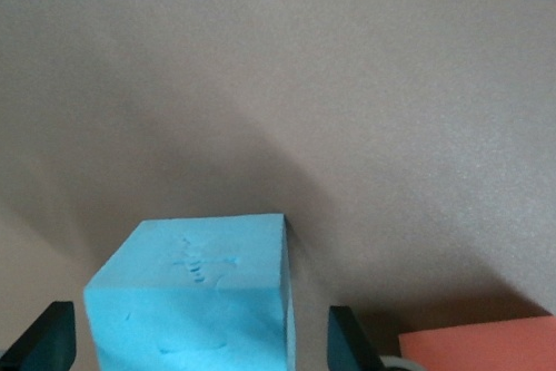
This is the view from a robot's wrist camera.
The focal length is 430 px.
> For the gripper to line up with the blue block at pixel column 189, row 304, what vertical move in the end effector's frame is needed? Give it in centimeters. Number only. Count up as positive.
+2.4
